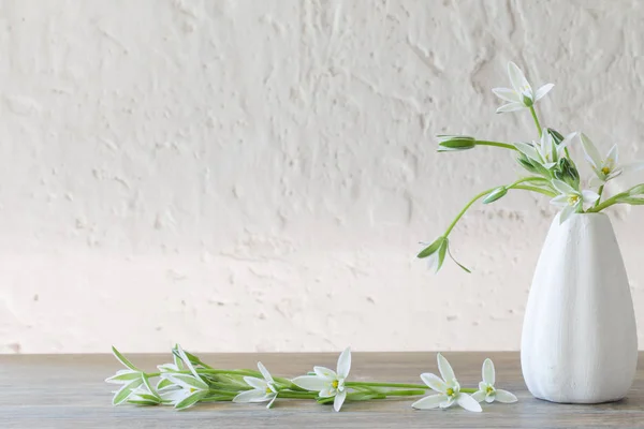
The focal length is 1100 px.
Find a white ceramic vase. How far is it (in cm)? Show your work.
Location: (579, 316)
Endpoints: (576, 402), (583, 213)
Apparent size = √((583 − 576)² + (402 − 213)²) = 189 px
Physical size ≈ 11.4 cm
Distance from the camera = focal length × physical size / apparent size = 1100 × 11.4 / 189 = 66.3 cm
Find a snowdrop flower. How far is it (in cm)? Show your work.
Location: (445, 390)
Endpoints: (421, 374), (479, 412)
Apparent size = √((479 − 421)² + (412 − 374)²) = 69 px
Physical size ≈ 4.2 cm
Distance from the camera = focal length × physical size / apparent size = 1100 × 4.2 / 69 = 67.0 cm
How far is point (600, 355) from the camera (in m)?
0.656
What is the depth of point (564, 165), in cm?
66.1
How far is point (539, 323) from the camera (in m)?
0.672
